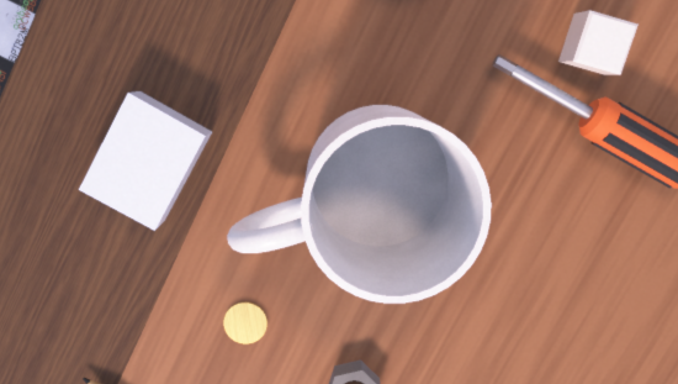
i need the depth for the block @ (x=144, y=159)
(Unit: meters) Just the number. 0.334
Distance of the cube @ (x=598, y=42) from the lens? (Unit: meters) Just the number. 0.326
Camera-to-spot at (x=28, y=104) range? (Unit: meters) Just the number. 0.349
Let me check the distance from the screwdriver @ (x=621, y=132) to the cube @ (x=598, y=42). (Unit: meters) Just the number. 0.044
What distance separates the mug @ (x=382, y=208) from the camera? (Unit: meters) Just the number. 0.358
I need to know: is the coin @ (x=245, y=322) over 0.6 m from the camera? No
